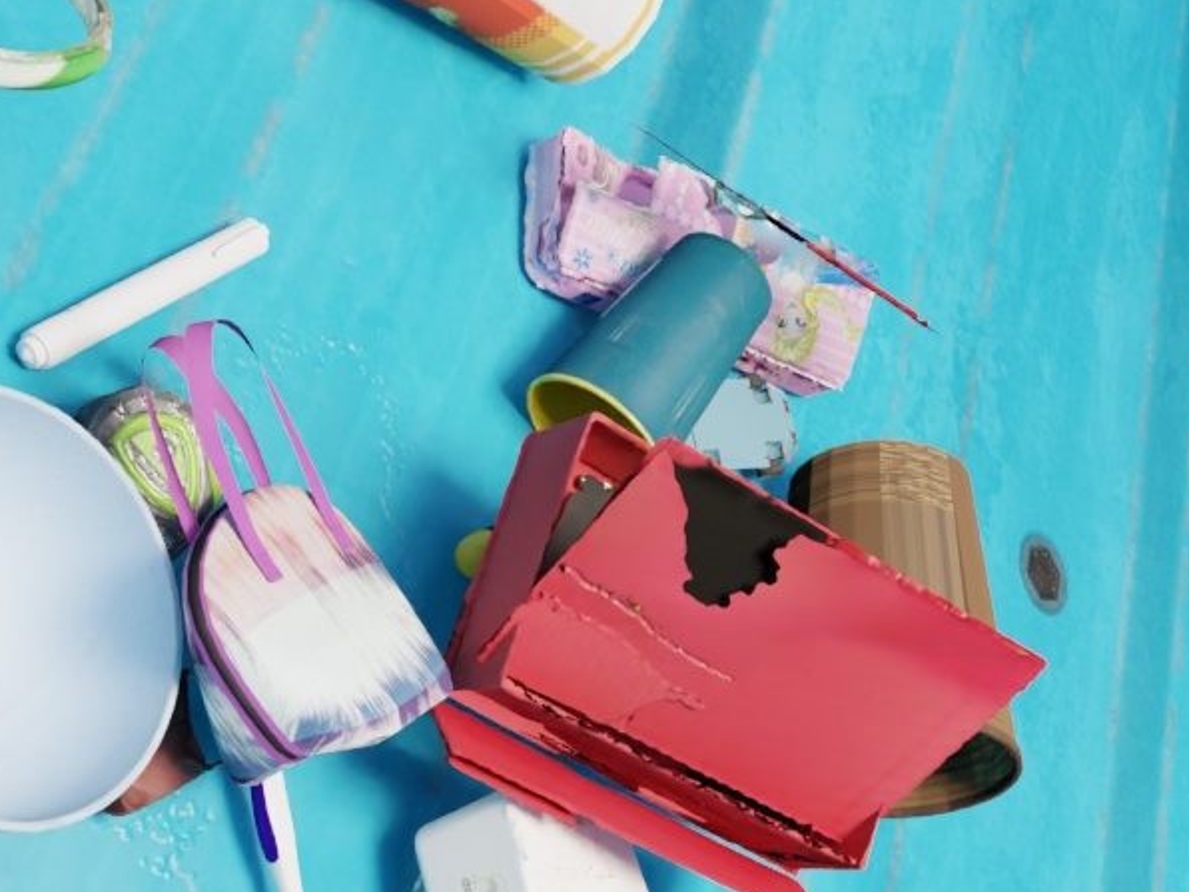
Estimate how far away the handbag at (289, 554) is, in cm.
69.7
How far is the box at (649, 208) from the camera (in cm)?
98.3
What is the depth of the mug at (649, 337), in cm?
89.9
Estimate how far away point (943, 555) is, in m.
0.898
